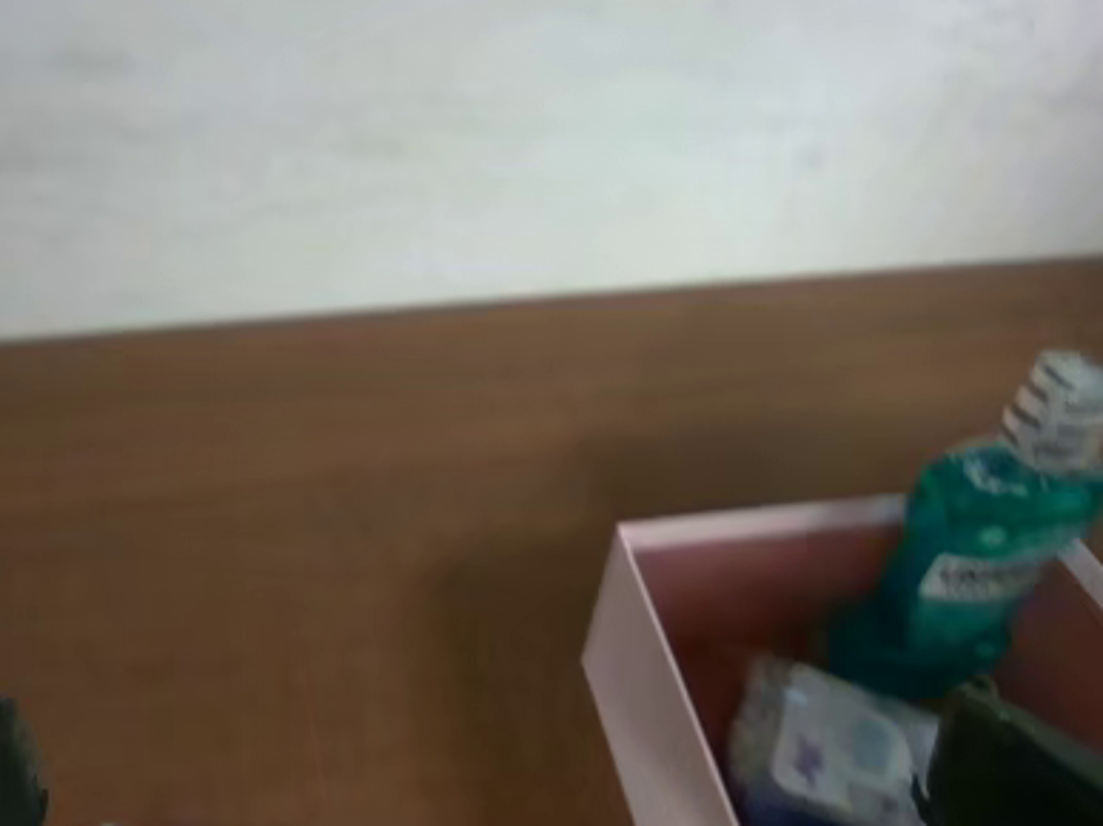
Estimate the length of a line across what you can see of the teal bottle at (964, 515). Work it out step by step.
Real span: about 6.2 cm
Endpoints: (917, 482), (1041, 569)
Span in pixels = sqrt((1041 - 917)^2 + (569 - 482)^2) = 151 px
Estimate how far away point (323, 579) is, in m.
0.450
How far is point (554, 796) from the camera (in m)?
0.377
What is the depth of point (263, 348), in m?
0.581
